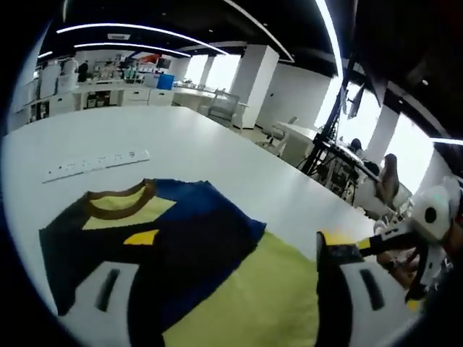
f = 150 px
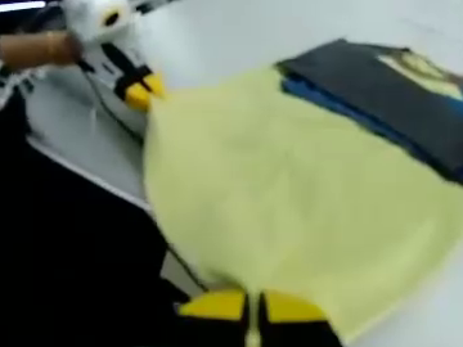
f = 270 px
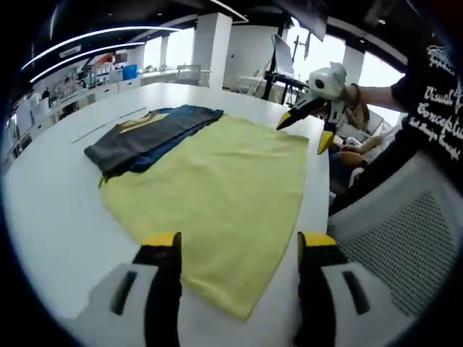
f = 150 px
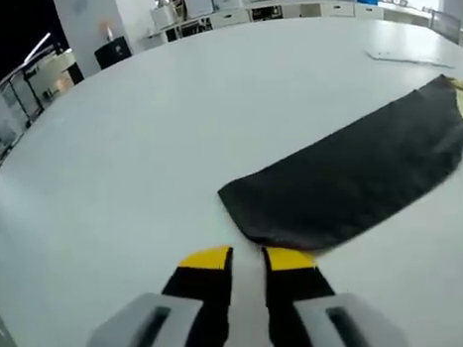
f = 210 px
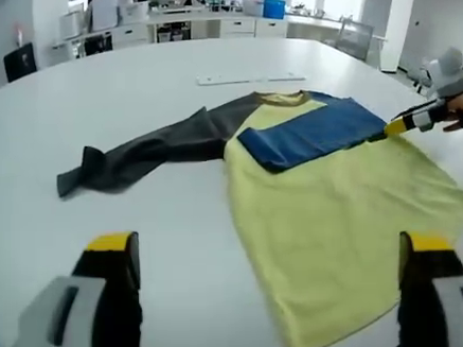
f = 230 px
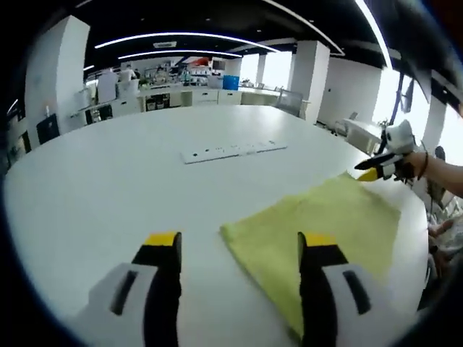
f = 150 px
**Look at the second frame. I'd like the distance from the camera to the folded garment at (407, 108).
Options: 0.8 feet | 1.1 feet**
0.8 feet

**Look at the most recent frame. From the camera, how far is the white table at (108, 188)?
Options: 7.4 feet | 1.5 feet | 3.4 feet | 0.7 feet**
0.7 feet

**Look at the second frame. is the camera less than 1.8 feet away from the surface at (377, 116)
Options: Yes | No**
Yes

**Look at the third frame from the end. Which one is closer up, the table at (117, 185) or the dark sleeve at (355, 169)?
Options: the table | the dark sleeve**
the dark sleeve

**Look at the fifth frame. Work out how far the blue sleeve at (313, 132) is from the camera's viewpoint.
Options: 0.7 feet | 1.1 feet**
1.1 feet

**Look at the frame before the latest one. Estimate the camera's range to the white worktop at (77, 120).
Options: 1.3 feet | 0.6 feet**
1.3 feet

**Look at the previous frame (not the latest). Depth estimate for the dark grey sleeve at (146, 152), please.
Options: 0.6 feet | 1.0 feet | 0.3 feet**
1.0 feet

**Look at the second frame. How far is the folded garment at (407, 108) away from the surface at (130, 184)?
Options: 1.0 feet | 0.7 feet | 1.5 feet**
1.0 feet

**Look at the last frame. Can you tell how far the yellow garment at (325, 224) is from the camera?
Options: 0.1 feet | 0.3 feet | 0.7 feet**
0.7 feet

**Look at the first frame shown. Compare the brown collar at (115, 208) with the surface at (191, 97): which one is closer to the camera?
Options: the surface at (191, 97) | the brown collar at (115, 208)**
the brown collar at (115, 208)

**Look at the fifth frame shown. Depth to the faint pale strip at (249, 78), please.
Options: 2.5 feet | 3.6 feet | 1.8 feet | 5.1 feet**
1.8 feet

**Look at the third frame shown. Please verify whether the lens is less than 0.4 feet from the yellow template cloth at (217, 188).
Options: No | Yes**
No

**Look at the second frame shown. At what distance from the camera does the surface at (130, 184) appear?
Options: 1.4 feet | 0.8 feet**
0.8 feet

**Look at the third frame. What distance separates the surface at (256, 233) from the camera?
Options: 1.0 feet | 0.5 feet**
0.5 feet

